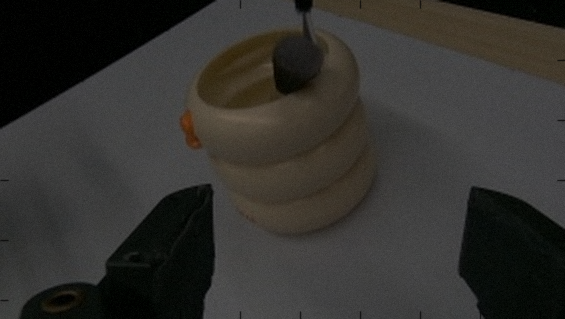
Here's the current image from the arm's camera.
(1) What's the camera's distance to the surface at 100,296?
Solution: ~6.6 cm
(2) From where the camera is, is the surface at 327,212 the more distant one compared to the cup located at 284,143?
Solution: Yes
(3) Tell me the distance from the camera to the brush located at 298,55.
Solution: ~19.0 cm
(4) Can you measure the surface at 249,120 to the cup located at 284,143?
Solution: ~2.1 cm
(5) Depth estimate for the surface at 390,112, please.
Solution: ~33.4 cm
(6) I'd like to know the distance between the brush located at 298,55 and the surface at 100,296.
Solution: ~14.6 cm
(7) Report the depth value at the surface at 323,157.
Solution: ~23.1 cm
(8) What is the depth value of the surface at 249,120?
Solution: ~21.3 cm
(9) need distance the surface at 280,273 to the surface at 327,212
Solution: ~4.7 cm
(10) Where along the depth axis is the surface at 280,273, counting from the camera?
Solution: ~25.9 cm
